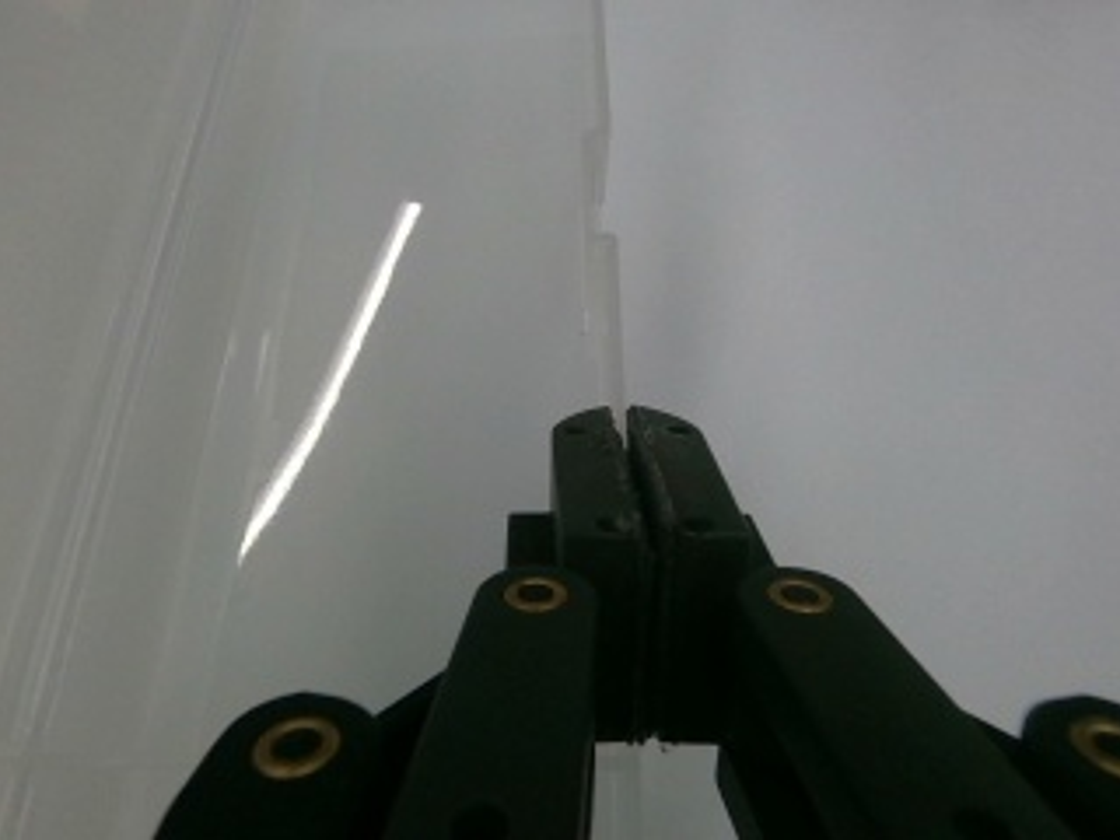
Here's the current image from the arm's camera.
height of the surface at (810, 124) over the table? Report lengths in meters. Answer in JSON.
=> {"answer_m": 0.000}
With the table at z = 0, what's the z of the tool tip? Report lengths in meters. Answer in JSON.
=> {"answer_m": 0.042}
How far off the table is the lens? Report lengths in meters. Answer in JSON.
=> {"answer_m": 0.149}
